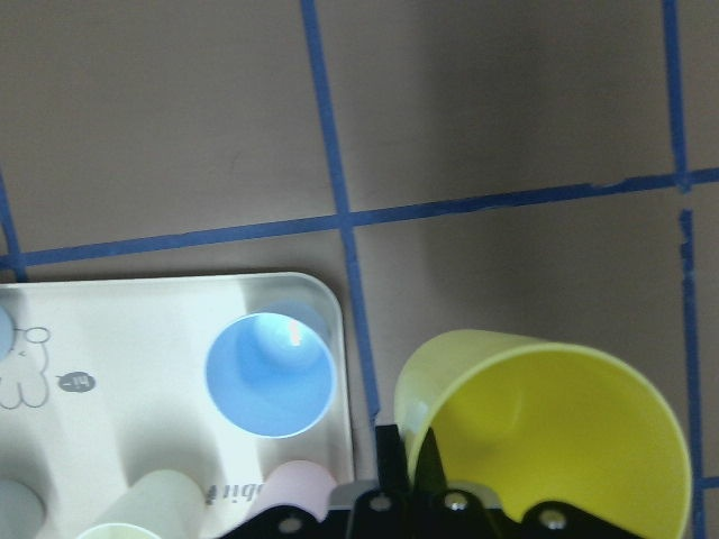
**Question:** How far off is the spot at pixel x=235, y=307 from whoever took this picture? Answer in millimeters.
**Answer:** 377

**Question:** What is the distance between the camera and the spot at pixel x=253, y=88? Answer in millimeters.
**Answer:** 356

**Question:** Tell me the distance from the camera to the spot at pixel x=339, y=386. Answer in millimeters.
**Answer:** 387

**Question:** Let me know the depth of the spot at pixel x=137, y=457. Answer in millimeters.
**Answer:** 396

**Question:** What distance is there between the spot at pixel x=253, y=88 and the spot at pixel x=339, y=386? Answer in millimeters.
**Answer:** 221

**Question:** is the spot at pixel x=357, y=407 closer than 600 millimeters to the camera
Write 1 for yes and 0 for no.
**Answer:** 1

